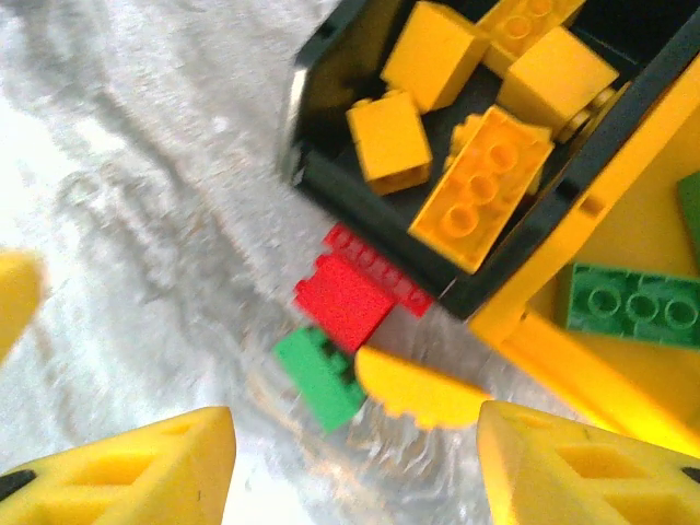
### For a viewer looking at a mirror reflection of this photo, which item sits on the left-hand side, the green brick near <319, 369> or the yellow brick near <439, 51>?
the yellow brick

### If this photo were mirrored top-to-bottom, would the green brick near <319, 369> appear on the left or right of the yellow brick near <439, 51>?
left

